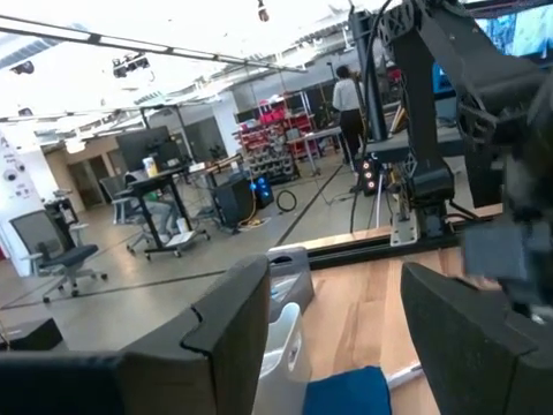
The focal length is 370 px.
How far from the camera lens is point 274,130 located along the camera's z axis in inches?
206.61

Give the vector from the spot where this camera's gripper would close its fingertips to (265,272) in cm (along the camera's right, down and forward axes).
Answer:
(-2.1, -0.3, -1.1)

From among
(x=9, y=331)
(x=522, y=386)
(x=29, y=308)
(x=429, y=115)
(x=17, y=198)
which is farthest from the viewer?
(x=17, y=198)

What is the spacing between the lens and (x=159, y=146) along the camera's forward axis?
4.26 m

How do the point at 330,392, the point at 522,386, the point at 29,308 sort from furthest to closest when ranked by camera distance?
the point at 29,308 → the point at 330,392 → the point at 522,386

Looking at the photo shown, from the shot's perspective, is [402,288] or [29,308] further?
[29,308]

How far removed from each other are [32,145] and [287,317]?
562.7 cm

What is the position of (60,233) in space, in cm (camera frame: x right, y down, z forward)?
(-231.0, 28.0, 415.5)

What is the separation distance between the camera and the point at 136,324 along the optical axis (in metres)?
2.98

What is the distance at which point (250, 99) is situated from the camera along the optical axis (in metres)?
5.19

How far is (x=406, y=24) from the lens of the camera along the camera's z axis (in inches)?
17.53

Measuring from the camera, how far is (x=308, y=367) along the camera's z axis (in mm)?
440

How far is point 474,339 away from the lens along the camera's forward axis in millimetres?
67

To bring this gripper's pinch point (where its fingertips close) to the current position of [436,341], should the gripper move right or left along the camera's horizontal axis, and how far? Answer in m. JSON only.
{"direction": "right", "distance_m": 0.019}

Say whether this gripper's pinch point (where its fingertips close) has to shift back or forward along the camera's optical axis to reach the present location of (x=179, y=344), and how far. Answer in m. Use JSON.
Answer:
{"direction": "back", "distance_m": 0.047}

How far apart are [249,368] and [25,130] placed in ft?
19.26

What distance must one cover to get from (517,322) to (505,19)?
3.652 ft

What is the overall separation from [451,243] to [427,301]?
2.061ft

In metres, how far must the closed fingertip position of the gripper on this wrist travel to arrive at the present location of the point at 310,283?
0.54

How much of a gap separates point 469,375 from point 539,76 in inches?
12.86

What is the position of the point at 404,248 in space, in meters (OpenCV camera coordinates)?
(0.238, 0.076, 0.675)

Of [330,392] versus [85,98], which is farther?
[85,98]

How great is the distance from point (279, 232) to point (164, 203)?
142.9 centimetres

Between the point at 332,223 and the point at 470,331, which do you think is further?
the point at 332,223

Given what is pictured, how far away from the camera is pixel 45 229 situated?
4073 millimetres

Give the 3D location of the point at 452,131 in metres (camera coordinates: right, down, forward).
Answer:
(0.454, -0.195, 0.932)

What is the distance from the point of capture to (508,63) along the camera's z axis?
1.040ft
